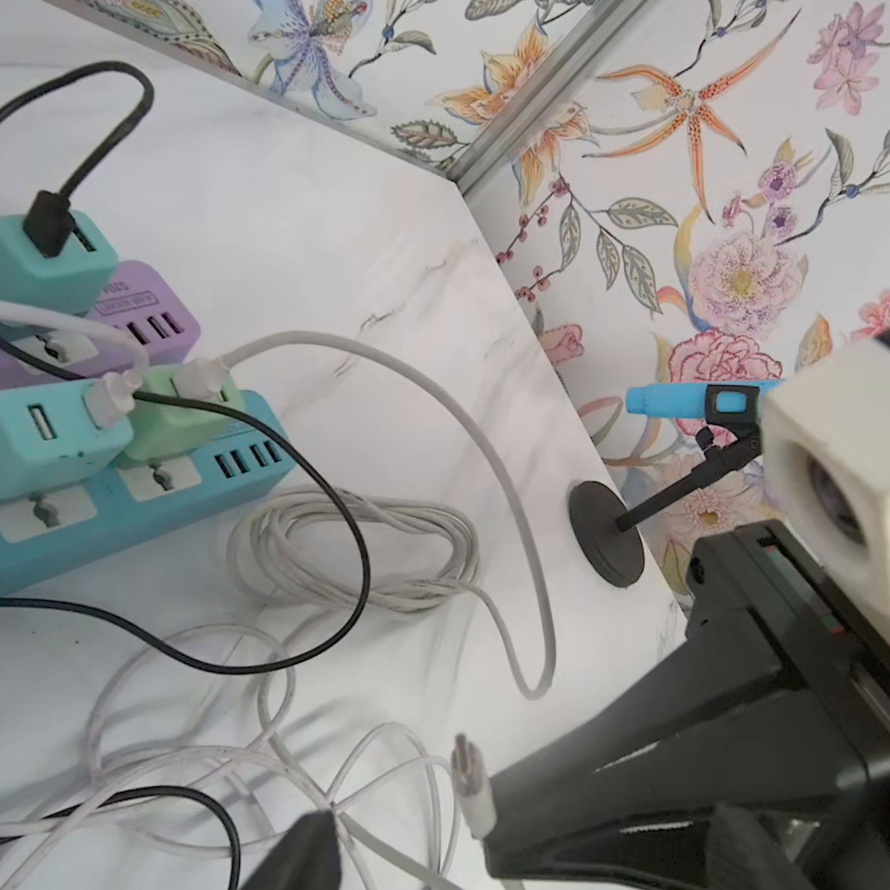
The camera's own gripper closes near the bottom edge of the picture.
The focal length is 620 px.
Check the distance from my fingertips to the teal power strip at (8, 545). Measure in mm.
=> Around 234 mm to the teal power strip at (8, 545).
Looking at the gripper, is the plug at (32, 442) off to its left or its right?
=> Easy: left.
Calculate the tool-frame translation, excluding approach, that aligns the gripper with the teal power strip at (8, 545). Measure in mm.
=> The in-plane displacement from the gripper axis to the teal power strip at (8, 545) amounts to 190 mm left and 30 mm down.
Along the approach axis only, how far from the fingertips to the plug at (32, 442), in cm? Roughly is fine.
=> I'd say 13 cm.
